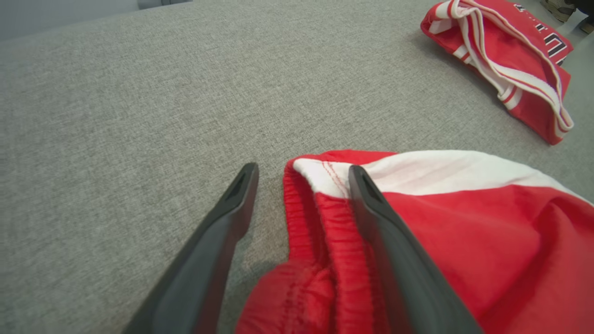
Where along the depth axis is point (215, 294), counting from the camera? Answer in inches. 2.6
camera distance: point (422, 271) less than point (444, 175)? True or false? true
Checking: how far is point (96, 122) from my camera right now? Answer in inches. 4.3
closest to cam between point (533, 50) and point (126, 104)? point (126, 104)
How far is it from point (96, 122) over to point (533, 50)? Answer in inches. 12.7
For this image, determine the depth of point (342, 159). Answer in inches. 4.9
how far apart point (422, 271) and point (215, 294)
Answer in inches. 2.3
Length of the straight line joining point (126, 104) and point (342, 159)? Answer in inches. 4.7
